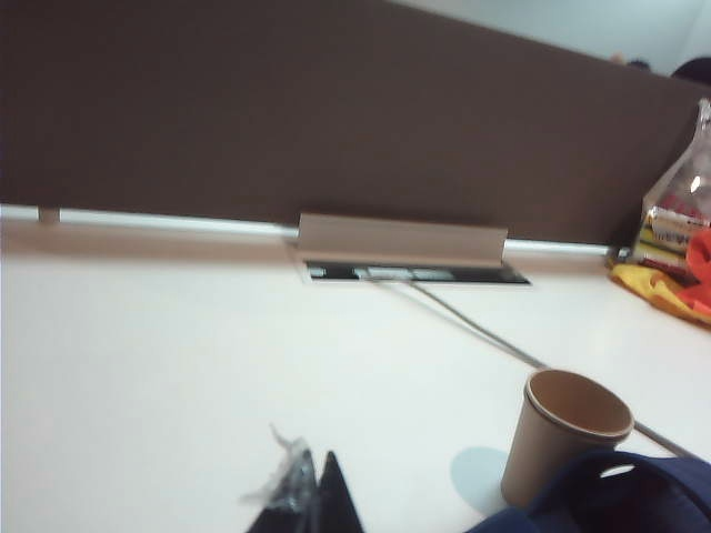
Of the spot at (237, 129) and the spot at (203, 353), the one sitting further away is the spot at (237, 129).
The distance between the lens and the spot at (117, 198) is 663 mm.
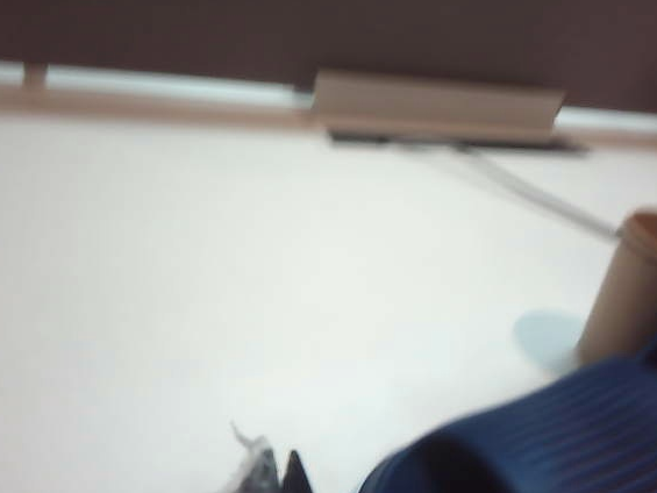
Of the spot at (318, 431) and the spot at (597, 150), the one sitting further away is the spot at (597, 150).
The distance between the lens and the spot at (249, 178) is 495 mm.
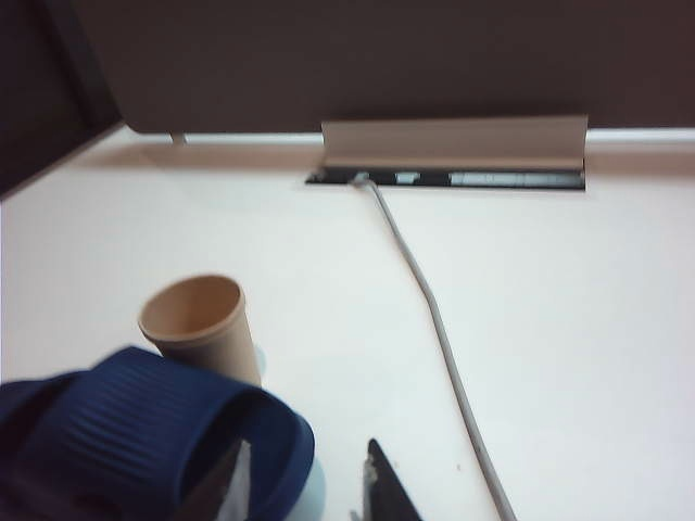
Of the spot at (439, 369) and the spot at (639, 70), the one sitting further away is the spot at (639, 70).
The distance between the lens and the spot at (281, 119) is 813 mm.
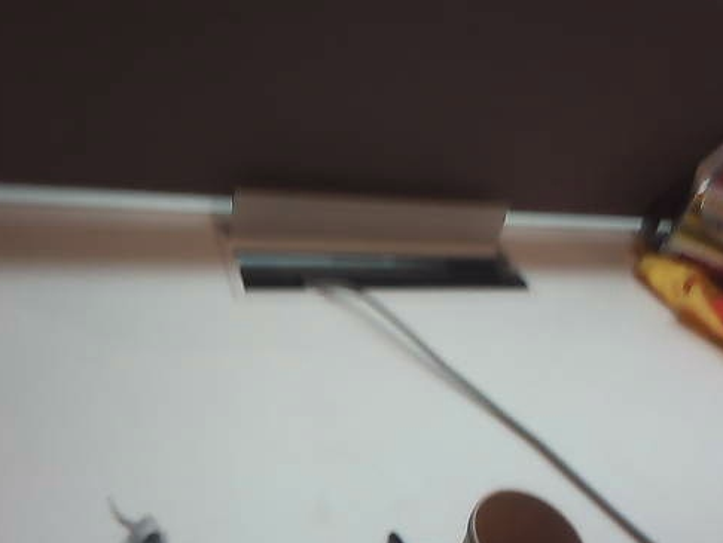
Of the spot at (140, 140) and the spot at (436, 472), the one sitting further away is the spot at (140, 140).
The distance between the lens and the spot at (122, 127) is 676 mm.
